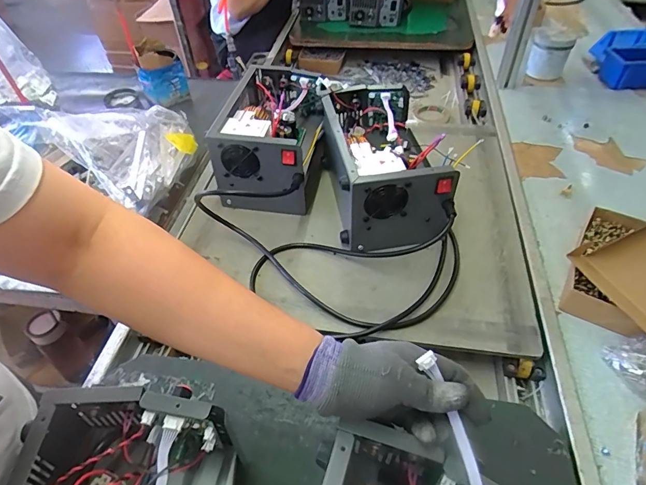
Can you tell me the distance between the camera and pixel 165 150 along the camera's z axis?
2.609 ft

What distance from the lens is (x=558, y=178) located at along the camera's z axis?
833 mm

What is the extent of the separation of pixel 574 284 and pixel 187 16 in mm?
1964

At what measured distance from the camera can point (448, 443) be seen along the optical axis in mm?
340

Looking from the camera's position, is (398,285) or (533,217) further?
(533,217)

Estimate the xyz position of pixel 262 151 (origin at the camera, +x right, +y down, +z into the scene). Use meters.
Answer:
(-0.101, -0.152, 0.693)

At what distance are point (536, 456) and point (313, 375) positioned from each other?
32.3 centimetres

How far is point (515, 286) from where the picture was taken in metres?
0.650

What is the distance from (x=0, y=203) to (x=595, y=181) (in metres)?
0.996

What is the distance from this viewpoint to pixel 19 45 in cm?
99.1

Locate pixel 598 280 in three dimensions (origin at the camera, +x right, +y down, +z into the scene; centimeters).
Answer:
(39.1, 5.4, 58.8)

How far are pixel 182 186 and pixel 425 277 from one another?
0.499 m

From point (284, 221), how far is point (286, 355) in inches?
18.16

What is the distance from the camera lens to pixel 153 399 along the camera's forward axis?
37.7cm

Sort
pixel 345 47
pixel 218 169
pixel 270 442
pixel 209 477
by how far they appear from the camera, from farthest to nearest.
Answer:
1. pixel 345 47
2. pixel 218 169
3. pixel 270 442
4. pixel 209 477

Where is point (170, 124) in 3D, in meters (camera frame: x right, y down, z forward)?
(-0.317, -0.245, 0.865)

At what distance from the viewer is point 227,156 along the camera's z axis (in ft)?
2.351

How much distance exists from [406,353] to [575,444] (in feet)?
1.014

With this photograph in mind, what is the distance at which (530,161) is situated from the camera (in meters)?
0.889

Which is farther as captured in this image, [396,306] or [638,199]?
[638,199]

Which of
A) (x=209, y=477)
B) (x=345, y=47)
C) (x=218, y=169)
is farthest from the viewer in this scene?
(x=345, y=47)

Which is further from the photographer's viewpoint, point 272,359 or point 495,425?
point 495,425

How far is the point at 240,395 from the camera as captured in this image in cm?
53.4
